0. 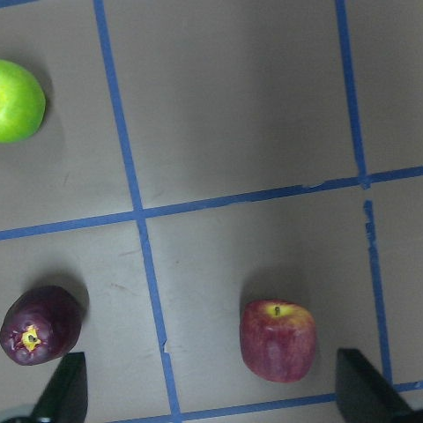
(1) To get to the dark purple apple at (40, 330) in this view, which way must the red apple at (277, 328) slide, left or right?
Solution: Left
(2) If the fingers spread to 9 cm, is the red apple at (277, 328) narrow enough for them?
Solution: Yes
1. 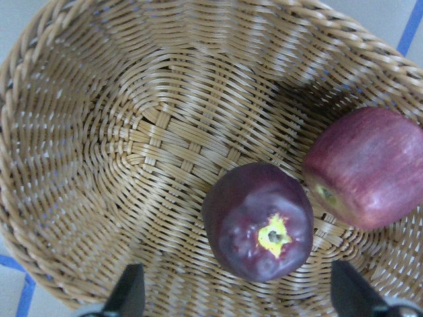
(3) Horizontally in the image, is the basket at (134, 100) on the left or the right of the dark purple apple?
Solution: Left
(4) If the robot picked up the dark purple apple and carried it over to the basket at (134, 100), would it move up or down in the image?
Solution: Up
